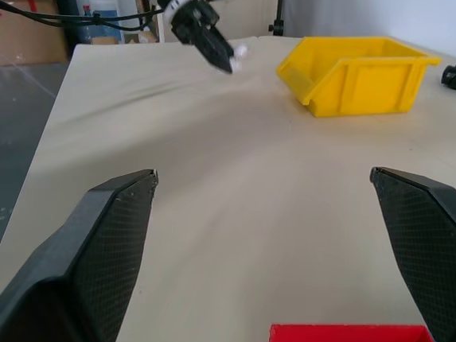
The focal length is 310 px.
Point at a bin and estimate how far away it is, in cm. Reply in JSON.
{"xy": [338, 75], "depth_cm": 37.1}
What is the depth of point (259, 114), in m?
0.416
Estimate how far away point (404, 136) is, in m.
0.385
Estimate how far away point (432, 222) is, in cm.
7.0
